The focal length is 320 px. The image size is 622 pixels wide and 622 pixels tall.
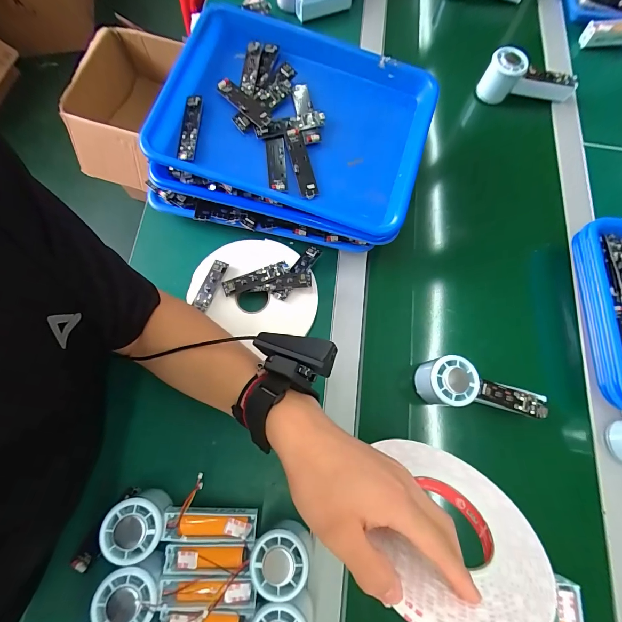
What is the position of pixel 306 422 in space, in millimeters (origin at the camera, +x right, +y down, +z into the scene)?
(-4, 88, 255)

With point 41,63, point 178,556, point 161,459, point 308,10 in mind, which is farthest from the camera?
point 41,63

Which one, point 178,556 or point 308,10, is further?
point 308,10

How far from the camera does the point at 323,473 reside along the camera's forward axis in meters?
0.22

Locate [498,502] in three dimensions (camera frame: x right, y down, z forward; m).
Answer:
(0.174, 0.178, 0.300)

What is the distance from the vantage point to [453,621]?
20.4cm

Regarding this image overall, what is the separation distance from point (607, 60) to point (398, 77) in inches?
22.34

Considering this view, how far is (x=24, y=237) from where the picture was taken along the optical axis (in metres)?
0.23

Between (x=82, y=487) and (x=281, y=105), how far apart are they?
495mm

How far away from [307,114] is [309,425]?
38.3 cm

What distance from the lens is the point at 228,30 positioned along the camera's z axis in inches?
17.64

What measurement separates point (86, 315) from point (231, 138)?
27.5 centimetres

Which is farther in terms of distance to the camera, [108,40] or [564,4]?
[108,40]

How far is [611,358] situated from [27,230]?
0.62 m

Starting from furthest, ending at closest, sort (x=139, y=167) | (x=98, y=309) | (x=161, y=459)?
(x=139, y=167), (x=161, y=459), (x=98, y=309)

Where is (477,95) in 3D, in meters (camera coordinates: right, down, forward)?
(0.297, -0.385, 0.580)

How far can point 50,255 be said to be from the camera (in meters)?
0.25

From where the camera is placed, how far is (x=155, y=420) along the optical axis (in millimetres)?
398

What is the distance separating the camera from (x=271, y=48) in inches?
16.77

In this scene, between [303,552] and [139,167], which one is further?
[139,167]

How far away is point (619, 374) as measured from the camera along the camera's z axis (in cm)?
40.2

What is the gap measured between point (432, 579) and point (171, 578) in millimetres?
265

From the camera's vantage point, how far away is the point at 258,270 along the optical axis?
1.448 feet
